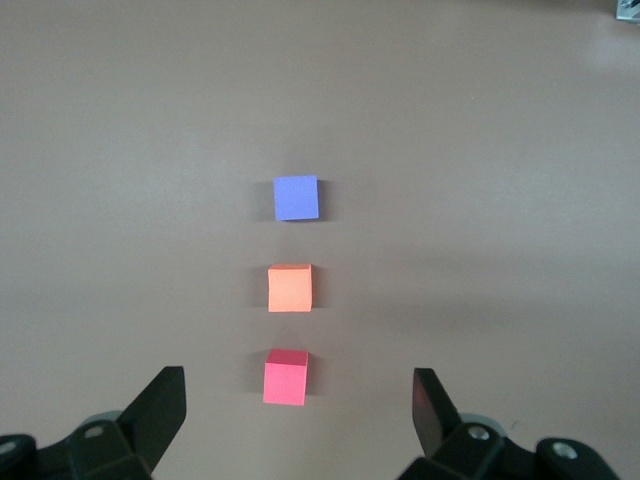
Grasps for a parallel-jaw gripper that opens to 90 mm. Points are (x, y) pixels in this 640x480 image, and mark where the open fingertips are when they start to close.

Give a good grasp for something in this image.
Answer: [[270, 200], [324, 197]]

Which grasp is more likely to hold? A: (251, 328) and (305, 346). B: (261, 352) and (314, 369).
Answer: B

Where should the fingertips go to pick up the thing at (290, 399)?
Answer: [[261, 373], [312, 377]]

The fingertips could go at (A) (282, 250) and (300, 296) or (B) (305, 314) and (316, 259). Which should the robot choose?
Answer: B

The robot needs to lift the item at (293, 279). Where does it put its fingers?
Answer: [[265, 286], [318, 286]]

